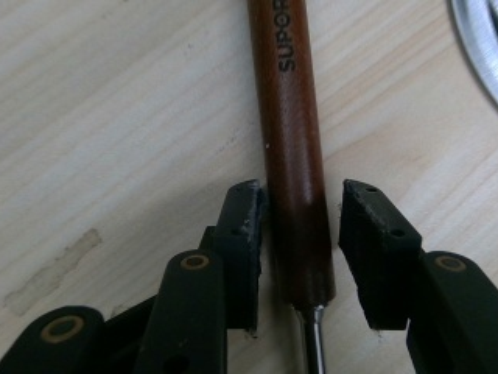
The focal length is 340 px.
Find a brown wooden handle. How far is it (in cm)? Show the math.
Position in the image: (277, 16)
Edges: (265, 155), (319, 149)
Size in pixels = √((319 - 265)² + (155 - 149)²) = 54 px
Actual size ≈ 1.5 cm
Distance = focal length × actual size / size in pixels = 340 × 1.5 / 54 = 9.4 cm
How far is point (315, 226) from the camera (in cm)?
9.0
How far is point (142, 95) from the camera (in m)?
0.115
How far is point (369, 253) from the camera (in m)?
0.078
